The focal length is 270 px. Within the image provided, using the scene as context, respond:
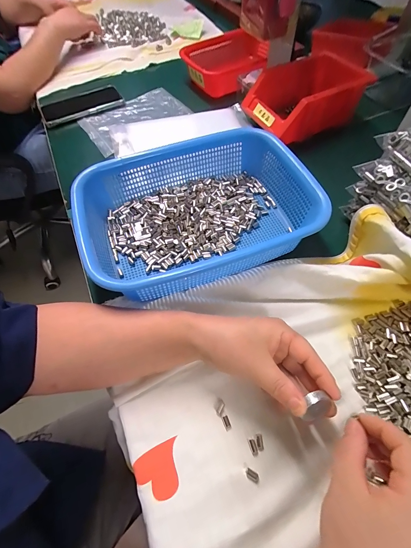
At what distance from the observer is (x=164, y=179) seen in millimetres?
405

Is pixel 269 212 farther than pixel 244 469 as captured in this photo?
Yes

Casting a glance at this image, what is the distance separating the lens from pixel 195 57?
621 millimetres

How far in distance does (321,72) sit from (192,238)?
1.356 feet

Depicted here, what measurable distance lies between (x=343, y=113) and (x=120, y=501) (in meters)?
0.723

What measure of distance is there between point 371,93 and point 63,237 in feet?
4.252

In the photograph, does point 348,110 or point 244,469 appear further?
point 348,110

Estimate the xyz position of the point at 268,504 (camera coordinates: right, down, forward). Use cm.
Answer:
(5.5, 20.1, 23.6)

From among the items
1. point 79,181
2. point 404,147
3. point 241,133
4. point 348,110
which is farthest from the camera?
point 348,110

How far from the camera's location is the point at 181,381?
0.949ft

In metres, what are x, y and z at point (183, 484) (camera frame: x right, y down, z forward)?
(-0.020, 0.191, 0.246)

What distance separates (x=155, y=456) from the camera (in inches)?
10.07

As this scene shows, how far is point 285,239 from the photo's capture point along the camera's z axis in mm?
290

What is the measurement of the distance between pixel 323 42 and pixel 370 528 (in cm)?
82.1

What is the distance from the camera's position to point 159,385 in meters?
0.287

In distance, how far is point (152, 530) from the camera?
231 millimetres

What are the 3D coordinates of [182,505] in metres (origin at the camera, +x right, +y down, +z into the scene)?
(-0.020, 0.204, 0.239)

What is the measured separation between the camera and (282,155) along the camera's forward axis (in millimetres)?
373

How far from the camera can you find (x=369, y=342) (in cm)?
30.1

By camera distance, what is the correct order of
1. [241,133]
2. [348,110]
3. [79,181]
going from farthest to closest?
[348,110] > [241,133] > [79,181]

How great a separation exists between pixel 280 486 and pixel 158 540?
0.372 ft

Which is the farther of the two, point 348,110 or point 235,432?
point 348,110

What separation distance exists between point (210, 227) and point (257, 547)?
12.98 inches
